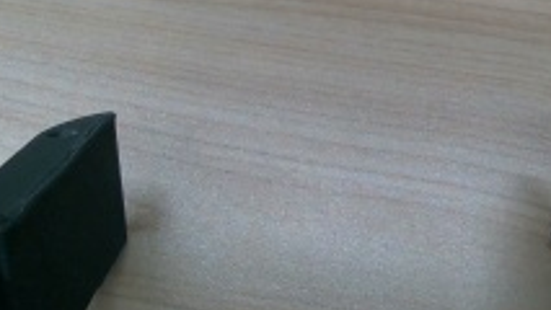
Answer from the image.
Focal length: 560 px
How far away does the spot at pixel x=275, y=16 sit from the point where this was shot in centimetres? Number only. 12.4
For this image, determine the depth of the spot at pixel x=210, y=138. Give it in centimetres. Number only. 11.3
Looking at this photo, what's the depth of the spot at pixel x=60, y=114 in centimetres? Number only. 11.7
